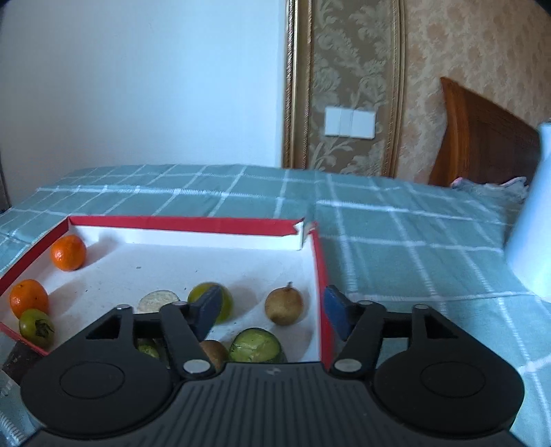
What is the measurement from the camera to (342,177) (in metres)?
0.514

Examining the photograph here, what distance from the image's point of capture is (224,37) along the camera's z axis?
0.624 metres

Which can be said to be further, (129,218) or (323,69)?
(323,69)

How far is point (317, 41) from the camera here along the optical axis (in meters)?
0.592

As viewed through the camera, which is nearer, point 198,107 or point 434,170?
point 198,107

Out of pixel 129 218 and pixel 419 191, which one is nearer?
pixel 129 218

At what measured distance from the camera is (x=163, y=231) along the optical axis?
0.269m

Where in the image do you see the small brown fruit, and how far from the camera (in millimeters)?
(283,306), 180 millimeters

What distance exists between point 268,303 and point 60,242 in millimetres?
235

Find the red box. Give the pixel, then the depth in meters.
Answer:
(179, 224), 0.268 meters

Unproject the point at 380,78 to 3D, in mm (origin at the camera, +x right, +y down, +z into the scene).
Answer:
(341, -479, 669)

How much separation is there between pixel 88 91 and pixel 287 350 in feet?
3.125

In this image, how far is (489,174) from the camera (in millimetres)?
818

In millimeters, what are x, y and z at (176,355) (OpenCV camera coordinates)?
(-26, 34, 59)

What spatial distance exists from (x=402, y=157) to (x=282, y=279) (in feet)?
2.793

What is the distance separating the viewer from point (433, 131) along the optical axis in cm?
82.6

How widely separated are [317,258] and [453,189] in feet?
1.704

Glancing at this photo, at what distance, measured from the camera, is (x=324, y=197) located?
41.6cm

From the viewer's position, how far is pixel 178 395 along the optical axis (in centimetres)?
4.5

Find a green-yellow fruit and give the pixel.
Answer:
(226, 303)

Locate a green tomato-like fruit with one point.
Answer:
(36, 328)
